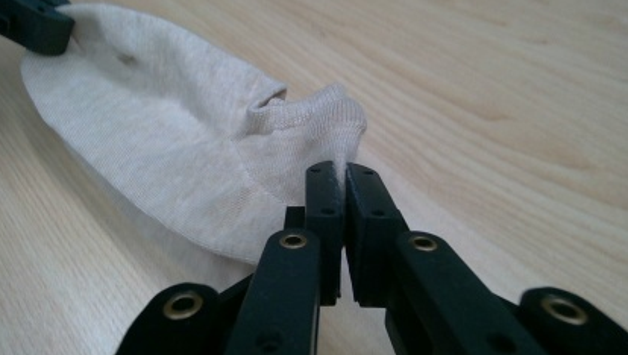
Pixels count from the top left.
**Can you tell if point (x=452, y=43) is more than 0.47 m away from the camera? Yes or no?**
No

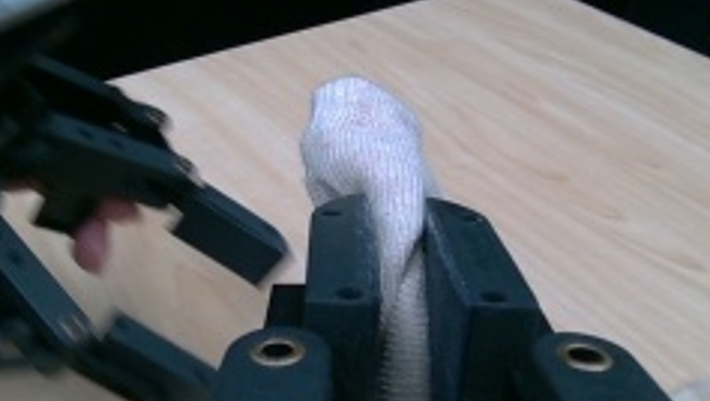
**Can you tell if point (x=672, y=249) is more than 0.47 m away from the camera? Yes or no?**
No

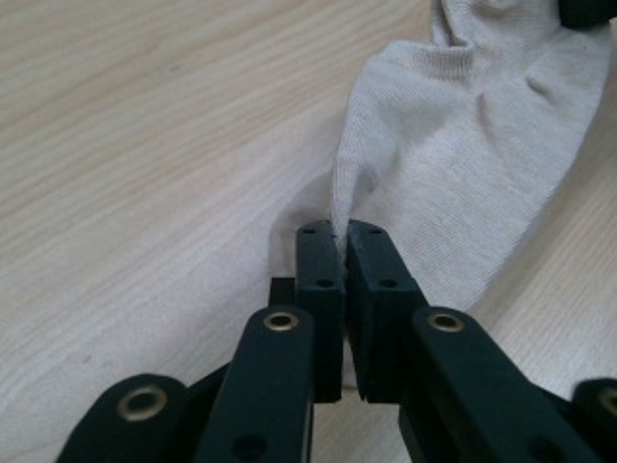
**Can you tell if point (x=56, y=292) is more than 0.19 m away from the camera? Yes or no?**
No

